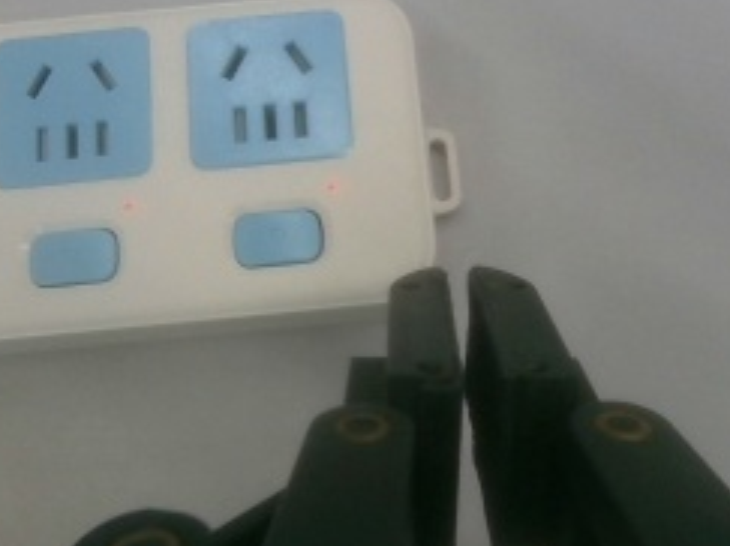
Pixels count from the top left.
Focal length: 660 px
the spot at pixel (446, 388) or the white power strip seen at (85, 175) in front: The spot at pixel (446, 388)
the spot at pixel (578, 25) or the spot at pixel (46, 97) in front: The spot at pixel (46, 97)
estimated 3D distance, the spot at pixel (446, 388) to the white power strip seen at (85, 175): 0.099 metres
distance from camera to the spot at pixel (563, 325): 0.158 metres
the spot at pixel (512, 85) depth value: 0.170 metres
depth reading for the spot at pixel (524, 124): 0.168 metres
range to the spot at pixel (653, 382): 0.155 metres
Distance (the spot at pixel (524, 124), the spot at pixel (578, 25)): 0.032 metres
